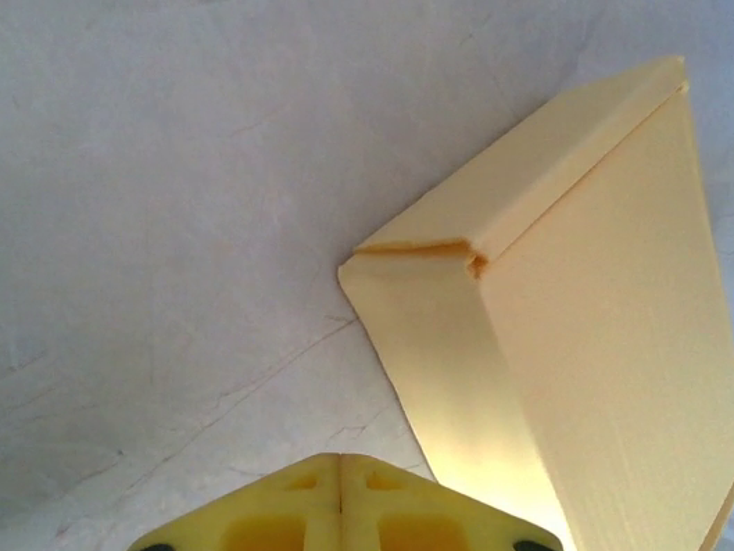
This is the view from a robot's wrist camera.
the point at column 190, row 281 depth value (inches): 4.4
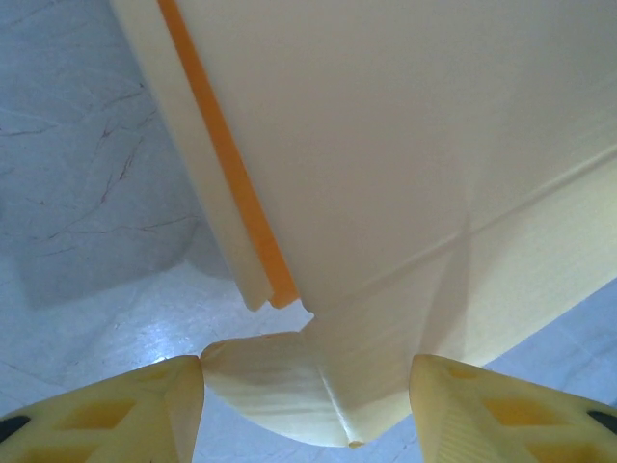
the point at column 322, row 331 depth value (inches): 3.3
